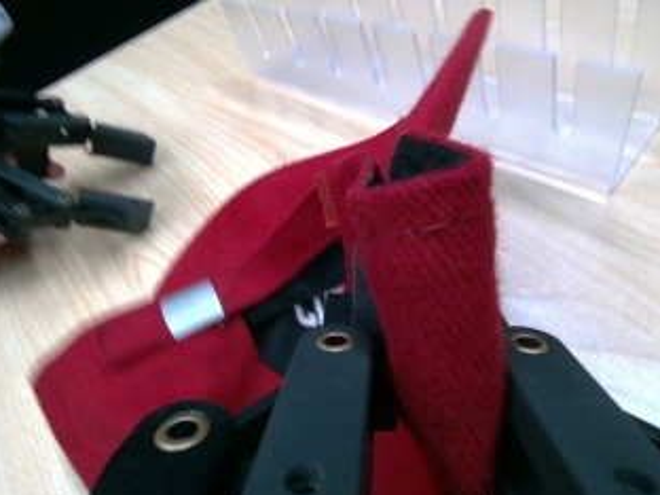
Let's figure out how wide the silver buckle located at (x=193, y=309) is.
~27 millimetres
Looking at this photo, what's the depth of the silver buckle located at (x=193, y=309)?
~224 millimetres
